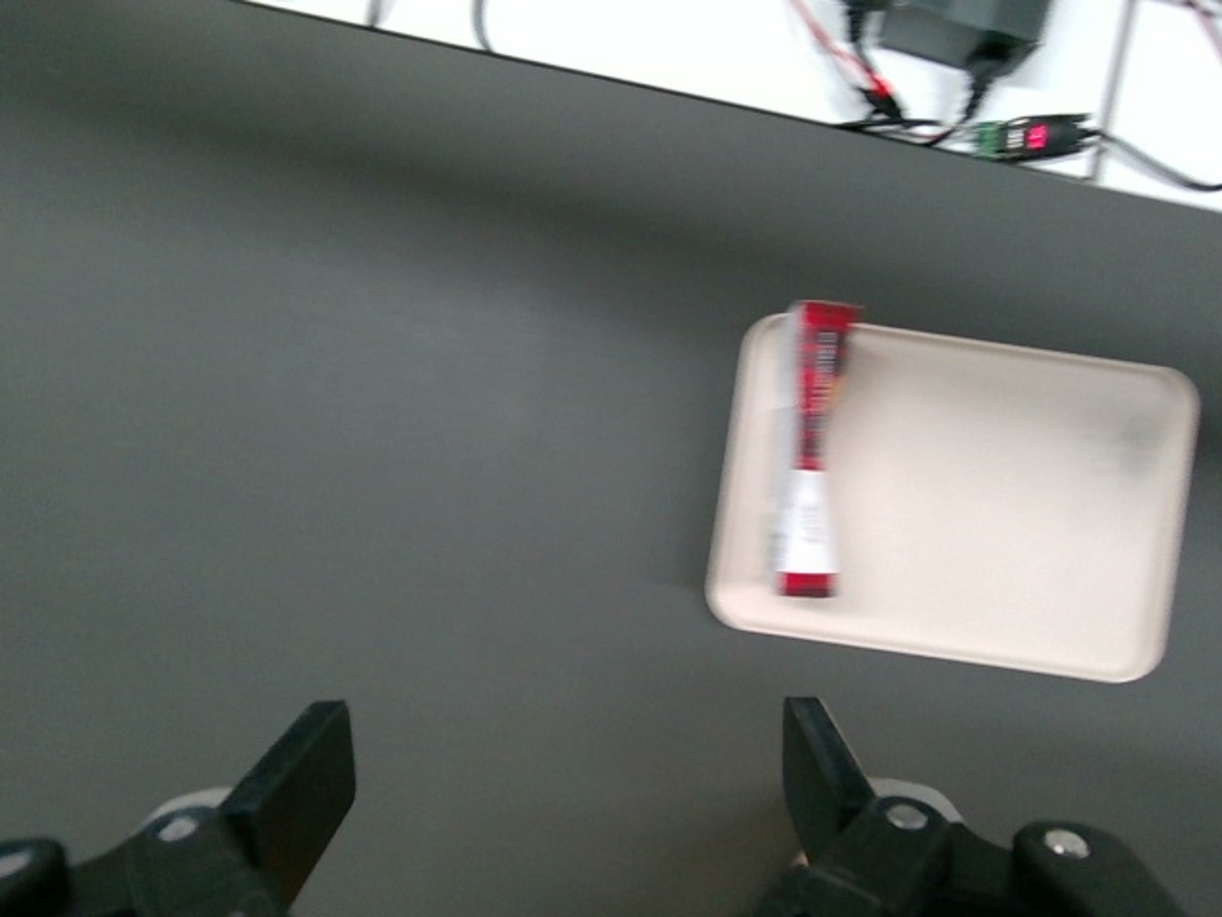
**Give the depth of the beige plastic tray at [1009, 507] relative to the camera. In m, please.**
0.619 m

